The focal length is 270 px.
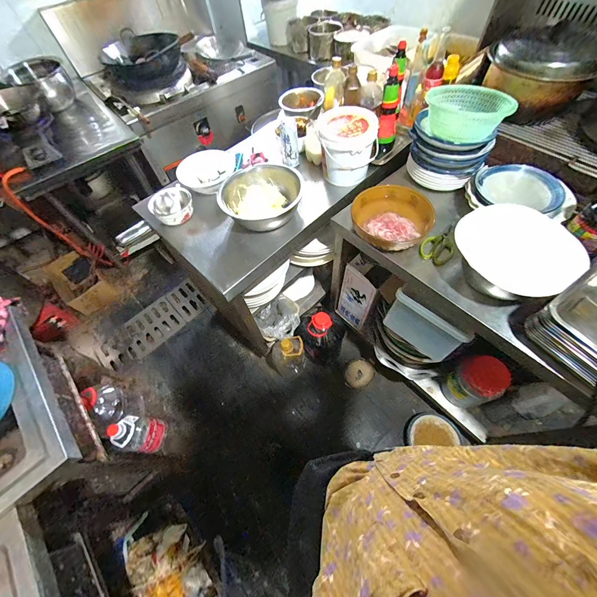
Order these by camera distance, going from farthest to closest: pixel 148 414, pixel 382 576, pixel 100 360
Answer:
pixel 100 360, pixel 148 414, pixel 382 576

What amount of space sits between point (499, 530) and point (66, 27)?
2.818m

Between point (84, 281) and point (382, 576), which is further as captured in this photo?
point (84, 281)

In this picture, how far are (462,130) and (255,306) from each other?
920 millimetres

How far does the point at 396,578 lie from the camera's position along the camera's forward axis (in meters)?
0.188

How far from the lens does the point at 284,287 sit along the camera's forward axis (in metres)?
1.296

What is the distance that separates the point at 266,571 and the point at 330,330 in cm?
102.0

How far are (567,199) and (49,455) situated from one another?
63.19 inches

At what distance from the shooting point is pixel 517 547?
174mm

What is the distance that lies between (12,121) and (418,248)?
170.8 centimetres

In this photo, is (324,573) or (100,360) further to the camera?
(100,360)

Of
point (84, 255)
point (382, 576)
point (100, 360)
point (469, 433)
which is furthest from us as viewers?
point (84, 255)

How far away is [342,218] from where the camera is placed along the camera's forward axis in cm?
93.3

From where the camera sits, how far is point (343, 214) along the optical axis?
0.928 m

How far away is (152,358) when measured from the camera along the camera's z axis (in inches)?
63.13

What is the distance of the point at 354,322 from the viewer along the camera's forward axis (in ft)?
4.676

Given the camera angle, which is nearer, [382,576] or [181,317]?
[382,576]

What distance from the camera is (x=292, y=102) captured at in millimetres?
1220

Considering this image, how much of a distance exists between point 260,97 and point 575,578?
226.7 centimetres

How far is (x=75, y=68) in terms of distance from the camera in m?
1.720

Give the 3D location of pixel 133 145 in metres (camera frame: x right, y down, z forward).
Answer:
(-0.867, -0.804, 1.418)

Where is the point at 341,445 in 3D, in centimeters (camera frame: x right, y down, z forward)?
(21.0, 71.3, 130.9)

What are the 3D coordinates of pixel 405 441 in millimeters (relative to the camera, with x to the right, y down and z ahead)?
(506, 676, 1274)
